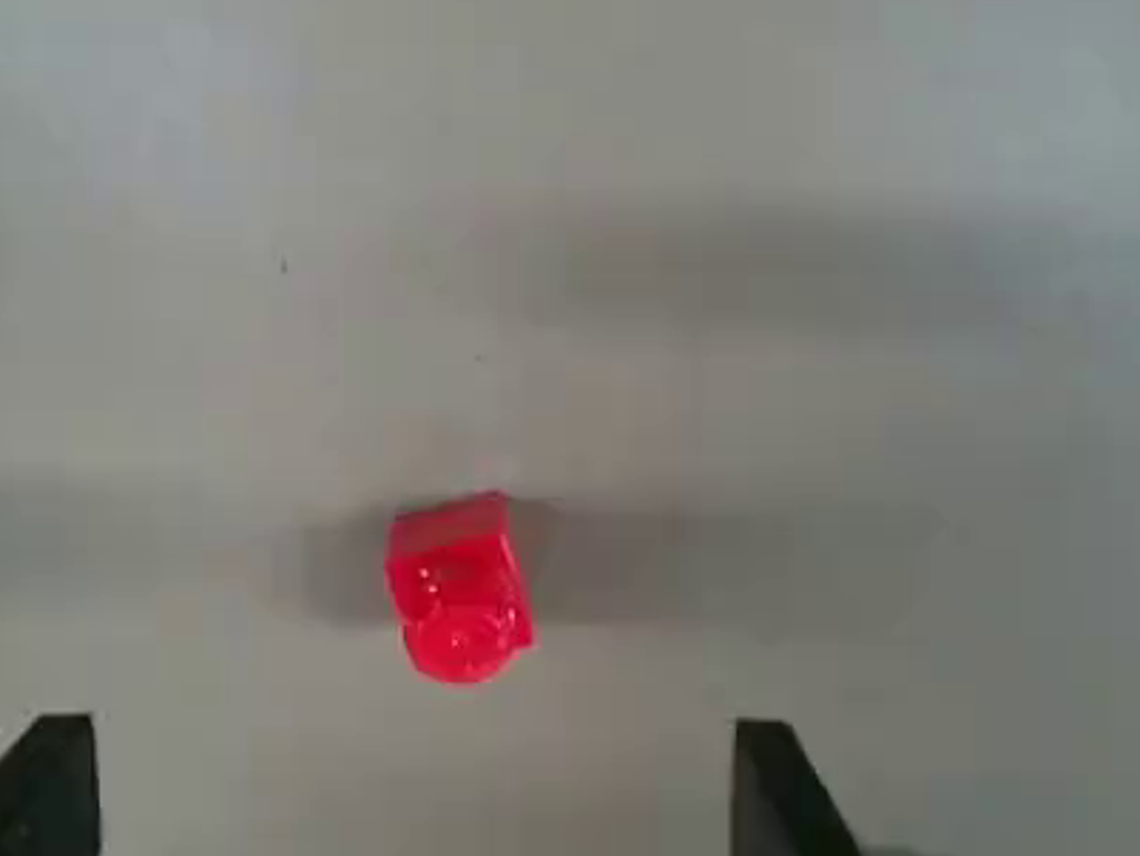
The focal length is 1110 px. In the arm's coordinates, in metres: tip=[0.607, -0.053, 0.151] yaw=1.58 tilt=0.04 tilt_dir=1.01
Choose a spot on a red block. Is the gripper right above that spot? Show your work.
Red block: at (453, 570)
Where the gripper would land: (439, 479)
Offset right in the image ≈ 0.004 m
Offset up in the image ≈ -0.015 m
Image right, in the arm's axes = (cos(yaw), sin(yaw)) = (cos(1.58), sin(1.58)) = (-0.009, 1.000)
Image up, in the arm's axes = (-sin(yaw), cos(yaw)) = (-1.000, -0.009)
Move = offset right × image right + offset up × image up = 0.004 × (-0.009, 1.000) + (-0.015) × (-1.000, -0.009) = (0.015, 0.004) m
Target = tip + move = (0.607, -0.053) + (0.015, 0.004) = (0.622, -0.049) m
Distance to move = √(0.015² + 0.004²) = 0.016 m
Lined up (within 0.02 m)? 0.016 < 0.02, so yes
